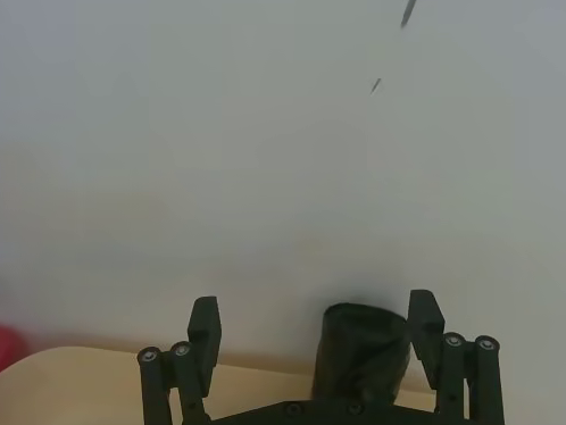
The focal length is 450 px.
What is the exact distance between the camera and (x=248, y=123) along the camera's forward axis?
184 mm

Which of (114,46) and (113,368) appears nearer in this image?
(114,46)

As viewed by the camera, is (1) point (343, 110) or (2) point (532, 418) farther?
(2) point (532, 418)

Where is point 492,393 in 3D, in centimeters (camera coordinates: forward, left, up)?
(13.2, -6.4, -5.5)

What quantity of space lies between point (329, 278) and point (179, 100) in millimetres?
122

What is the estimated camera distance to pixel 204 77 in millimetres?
174

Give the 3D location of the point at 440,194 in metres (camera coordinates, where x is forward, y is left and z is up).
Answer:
(0.184, -0.066, 0.007)

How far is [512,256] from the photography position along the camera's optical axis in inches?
7.83

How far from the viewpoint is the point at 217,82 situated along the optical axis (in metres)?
0.174

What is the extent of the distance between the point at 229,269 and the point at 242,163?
83 millimetres

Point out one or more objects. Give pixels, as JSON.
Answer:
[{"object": "bag", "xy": [360, 350]}]

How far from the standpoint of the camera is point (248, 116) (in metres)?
0.181

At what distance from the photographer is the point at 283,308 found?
27.7 centimetres

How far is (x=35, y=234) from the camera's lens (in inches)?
10.83

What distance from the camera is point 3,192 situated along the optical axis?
25.3cm

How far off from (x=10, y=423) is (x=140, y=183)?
21.9 cm

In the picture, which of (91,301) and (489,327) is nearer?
(489,327)
